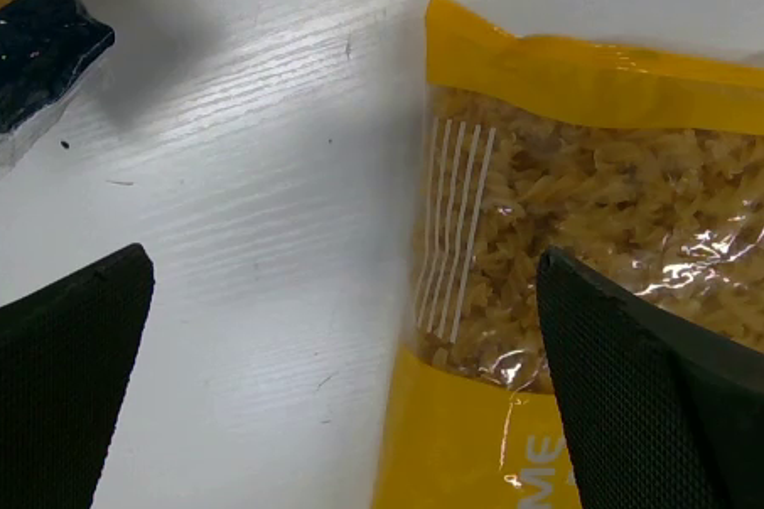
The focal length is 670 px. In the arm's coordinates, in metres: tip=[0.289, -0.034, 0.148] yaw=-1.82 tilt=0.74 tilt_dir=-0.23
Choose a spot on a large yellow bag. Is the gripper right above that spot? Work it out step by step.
Large yellow bag: pixel (690, 176)
Going straight down, the gripper lands at: (360, 174)
Gap right in the image ≈ 0.126 m
Gap up in the image ≈ 0.005 m
Image right, in the arm's axes = (cos(yaw), sin(yaw)) = (cos(-1.82), sin(-1.82)) = (-0.247, -0.969)
Image up, in the arm's axes = (-sin(yaw), cos(yaw)) = (0.969, -0.247)
Move = gap right · image right + gap up · image up = 0.126 · (-0.247, -0.969) + 0.005 · (0.969, -0.247) = (-0.026, -0.123) m
Goal = tip + move = (0.289, -0.034) + (-0.026, -0.123) = (0.263, -0.157) m
Length of the move = √((-0.026)² + (-0.123)²) = 0.126 m
Lined up (within 0.02 m)? 0.126 ≥ 0.02, so no
